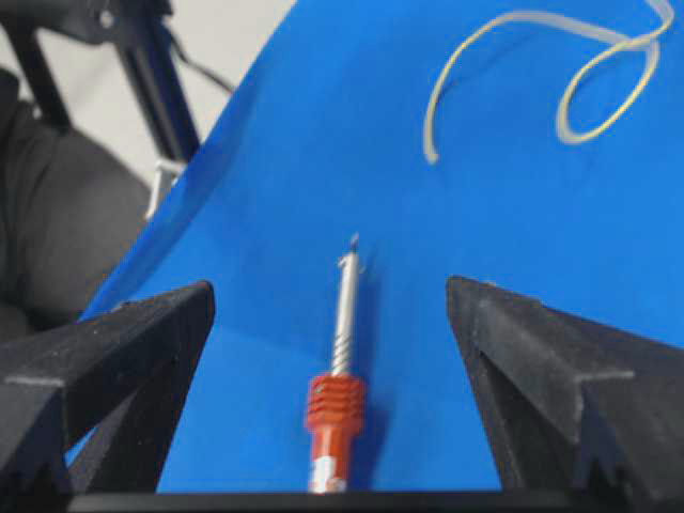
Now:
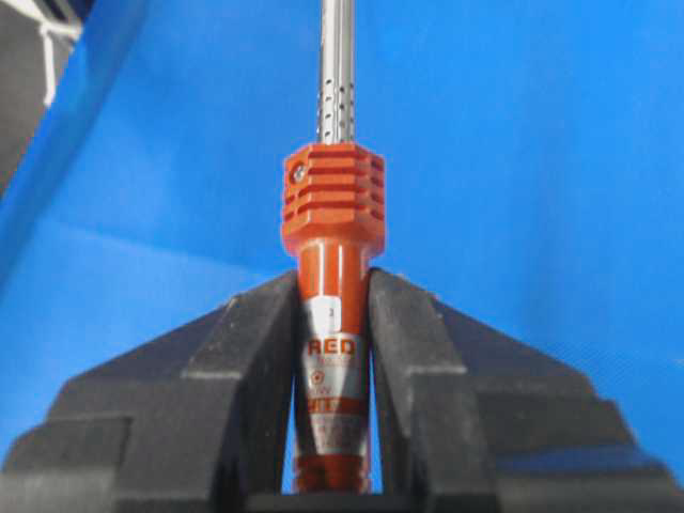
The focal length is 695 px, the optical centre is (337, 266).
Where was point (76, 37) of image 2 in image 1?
[180, 173]
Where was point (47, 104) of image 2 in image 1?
[149, 216]
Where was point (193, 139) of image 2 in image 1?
[257, 254]
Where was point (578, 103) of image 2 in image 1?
[551, 258]
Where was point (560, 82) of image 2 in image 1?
[539, 243]
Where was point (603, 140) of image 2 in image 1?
[567, 287]
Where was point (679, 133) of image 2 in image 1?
[626, 288]
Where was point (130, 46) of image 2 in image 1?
[218, 183]
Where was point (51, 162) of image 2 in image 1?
[147, 259]
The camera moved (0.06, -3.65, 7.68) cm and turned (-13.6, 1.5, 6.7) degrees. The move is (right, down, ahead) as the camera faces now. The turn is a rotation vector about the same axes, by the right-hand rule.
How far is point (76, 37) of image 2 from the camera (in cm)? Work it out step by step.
In image 1: (180, 173)
Lens distortion: small
With the camera's turn undone = (180, 173) rotated by (13.6, -1.5, -6.7) degrees = (130, 17)
Shift in x = 130 − 76 = 54 px
Pixels from centre = 130 − 337 = -207 px
Depth = (focal length × move right − pixels from centre × move ahead) ÷ shift = (695 × 0.06 − (-207) × 7.68) ÷ 54 = (41.7 − (-1589.76)) ÷ 54 = 1631.46 ÷ 54 = 30.2 cm
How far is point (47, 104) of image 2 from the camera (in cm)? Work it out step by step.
In image 1: (149, 216)
Lens distortion: small
With the camera's turn undone = (149, 216) rotated by (13.6, -1.5, -6.7) degrees = (106, 68)
Shift in x = 106 − 47 = 59 px
Pixels from centre = 106 − 337 = -231 px
Depth = (focal length × move right − pixels from centre × move ahead) ÷ shift = (695 × 0.06 − (-231) × 7.68) ÷ 59 = (41.7 − (-1774.08)) ÷ 59 = 1815.78 ÷ 59 = 30.8 cm
